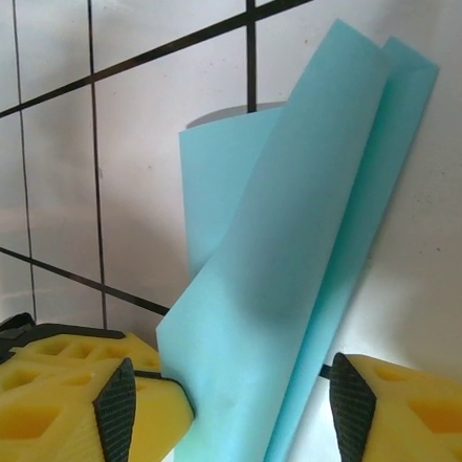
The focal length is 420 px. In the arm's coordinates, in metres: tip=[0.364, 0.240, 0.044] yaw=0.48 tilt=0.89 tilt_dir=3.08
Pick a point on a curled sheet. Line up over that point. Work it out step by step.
Curled sheet: at (264, 251)
Spot straight below the gripper: (289, 354)
Error right in the image ≈ -0.003 m
Error up in the image ≈ 0.027 m
Image right, in the arm's axes = (cos(yaw), sin(yaw)) = (cos(0.48), sin(0.48)) = (0.887, 0.462)
Image up, in the arm's axes = (-sin(yaw), cos(yaw)) = (-0.462, 0.887)
Move = error right * image right + error up * image up = -0.003 * (0.887, 0.462) + 0.027 * (-0.462, 0.887) = (-0.015, 0.023) m
Target = tip + move = (0.364, 0.240) + (-0.015, 0.023) = (0.349, 0.263) m
Distance to move = sqrt((-0.015)^2 + 0.023^2) = 0.027 m
Already lined up (within 0.02 m)? 0.027 >= 0.02, so no
